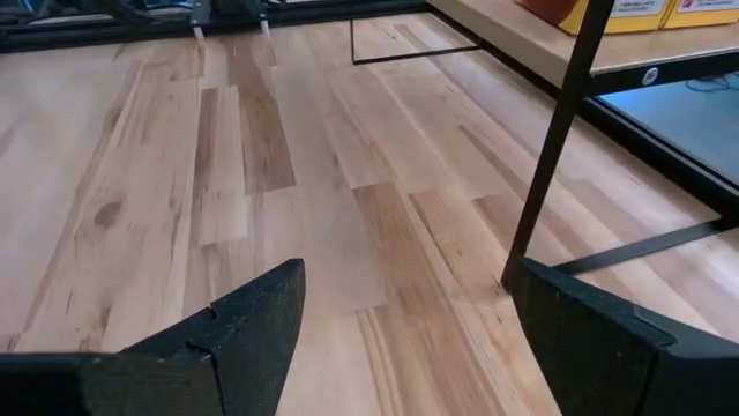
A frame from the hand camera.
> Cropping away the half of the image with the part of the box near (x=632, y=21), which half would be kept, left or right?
left
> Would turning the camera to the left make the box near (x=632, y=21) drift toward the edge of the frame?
yes
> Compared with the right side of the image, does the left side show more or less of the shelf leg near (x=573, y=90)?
less
